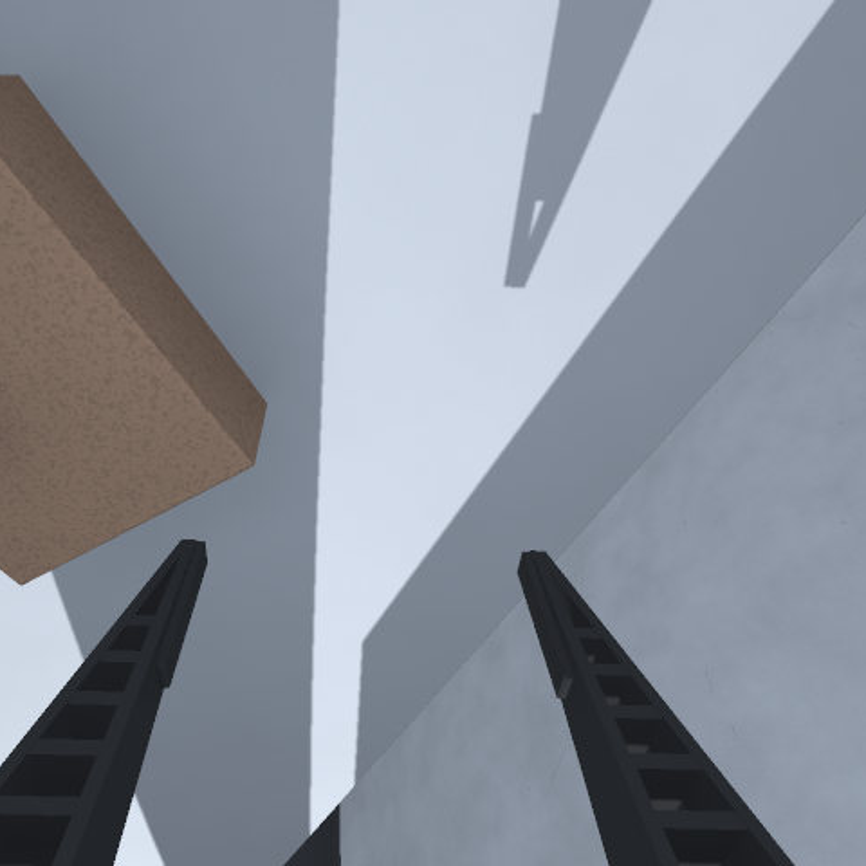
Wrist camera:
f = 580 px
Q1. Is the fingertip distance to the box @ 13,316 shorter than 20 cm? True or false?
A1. True.

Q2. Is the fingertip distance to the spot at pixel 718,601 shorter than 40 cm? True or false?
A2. True.

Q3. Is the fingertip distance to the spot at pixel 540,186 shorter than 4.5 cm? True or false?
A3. False.

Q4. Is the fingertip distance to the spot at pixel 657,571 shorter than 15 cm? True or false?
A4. False.

